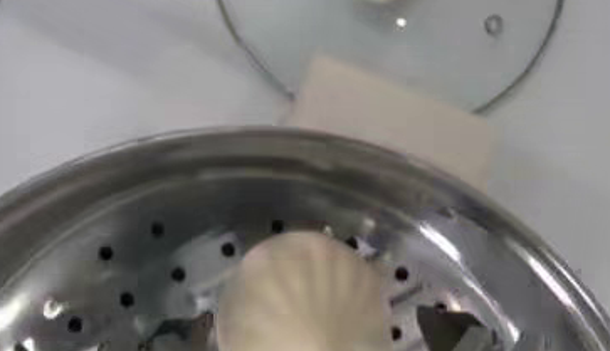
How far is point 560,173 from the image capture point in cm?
42.5

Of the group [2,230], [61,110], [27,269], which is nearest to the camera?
[2,230]

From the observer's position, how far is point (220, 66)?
0.41 m

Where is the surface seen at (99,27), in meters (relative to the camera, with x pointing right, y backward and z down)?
(-0.149, -0.407, -0.107)

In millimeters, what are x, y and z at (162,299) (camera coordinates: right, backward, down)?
(-64, -247, 56)

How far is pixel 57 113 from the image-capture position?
395 millimetres

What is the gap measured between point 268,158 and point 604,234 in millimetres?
319

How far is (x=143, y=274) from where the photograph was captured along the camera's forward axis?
0.25 meters

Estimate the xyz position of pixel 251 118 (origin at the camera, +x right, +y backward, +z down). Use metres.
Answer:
(-0.040, -0.410, -0.041)

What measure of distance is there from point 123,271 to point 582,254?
338 mm

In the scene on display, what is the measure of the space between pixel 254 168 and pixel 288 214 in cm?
3.0

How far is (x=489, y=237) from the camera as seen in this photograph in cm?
21.0

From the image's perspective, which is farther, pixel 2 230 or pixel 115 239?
pixel 115 239

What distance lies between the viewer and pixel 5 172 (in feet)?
1.26

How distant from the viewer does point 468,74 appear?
43.1 cm

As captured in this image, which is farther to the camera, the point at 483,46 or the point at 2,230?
the point at 483,46

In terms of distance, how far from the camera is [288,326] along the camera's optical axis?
22.4 centimetres

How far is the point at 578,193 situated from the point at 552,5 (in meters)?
0.15

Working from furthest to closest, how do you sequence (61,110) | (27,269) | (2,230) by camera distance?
(61,110), (27,269), (2,230)

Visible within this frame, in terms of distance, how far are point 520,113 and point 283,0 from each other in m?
0.20

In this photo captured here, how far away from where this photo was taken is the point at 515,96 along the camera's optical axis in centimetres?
43.2

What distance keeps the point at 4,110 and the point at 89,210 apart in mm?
214

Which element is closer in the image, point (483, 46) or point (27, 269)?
point (27, 269)
